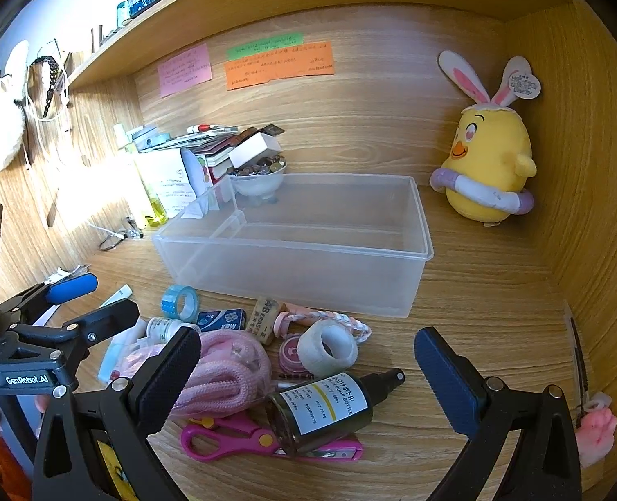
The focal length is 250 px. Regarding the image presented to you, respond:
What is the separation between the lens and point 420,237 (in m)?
0.191

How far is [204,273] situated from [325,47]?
0.397m

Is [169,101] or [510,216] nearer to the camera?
[510,216]

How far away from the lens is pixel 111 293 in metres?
0.279

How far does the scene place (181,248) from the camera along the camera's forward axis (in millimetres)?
222

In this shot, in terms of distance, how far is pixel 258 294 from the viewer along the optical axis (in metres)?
0.240

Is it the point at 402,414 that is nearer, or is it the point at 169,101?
the point at 402,414

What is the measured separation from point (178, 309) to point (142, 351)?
0.081 m

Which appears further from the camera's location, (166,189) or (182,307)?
(166,189)

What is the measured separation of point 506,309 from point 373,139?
34.2 cm

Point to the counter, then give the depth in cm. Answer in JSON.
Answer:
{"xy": [504, 301], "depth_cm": 19.6}

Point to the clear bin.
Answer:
(296, 250)

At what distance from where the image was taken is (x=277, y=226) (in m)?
0.358

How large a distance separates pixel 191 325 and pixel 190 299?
4.8 centimetres

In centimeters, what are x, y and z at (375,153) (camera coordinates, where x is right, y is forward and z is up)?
(11.9, 42.0, 17.4)

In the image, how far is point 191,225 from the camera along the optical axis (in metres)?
0.277

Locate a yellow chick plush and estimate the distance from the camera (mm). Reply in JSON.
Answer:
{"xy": [490, 168], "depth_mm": 240}

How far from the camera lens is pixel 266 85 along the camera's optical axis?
387 mm

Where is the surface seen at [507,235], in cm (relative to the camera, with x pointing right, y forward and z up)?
(28.5, 28.1, 2.4)

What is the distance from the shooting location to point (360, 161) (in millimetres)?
436
